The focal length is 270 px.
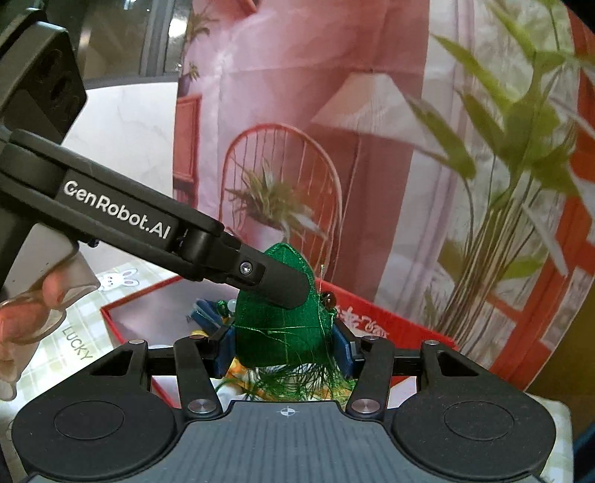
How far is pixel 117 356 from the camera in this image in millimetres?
73

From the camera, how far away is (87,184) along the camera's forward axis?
0.065 meters

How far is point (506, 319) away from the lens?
1.179 feet

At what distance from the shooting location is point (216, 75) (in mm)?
689

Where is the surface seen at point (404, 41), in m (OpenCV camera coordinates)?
(0.216, -0.391, 0.345)

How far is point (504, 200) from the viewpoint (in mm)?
329

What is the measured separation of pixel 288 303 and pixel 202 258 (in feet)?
0.168

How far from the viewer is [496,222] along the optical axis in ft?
1.142

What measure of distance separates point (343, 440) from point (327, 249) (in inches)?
22.41

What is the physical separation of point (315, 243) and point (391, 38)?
47.4 centimetres

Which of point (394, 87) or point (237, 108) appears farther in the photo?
point (237, 108)

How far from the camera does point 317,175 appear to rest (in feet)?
1.869

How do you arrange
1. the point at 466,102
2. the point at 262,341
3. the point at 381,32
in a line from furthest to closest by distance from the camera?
the point at 381,32, the point at 466,102, the point at 262,341

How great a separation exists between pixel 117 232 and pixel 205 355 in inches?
2.07

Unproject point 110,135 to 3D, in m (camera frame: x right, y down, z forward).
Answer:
(-0.730, -0.522, 0.911)

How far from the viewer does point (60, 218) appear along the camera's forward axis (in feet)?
0.204

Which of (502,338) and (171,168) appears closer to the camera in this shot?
(502,338)

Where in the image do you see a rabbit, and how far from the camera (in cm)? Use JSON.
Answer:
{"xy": [123, 279], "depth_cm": 51.2}
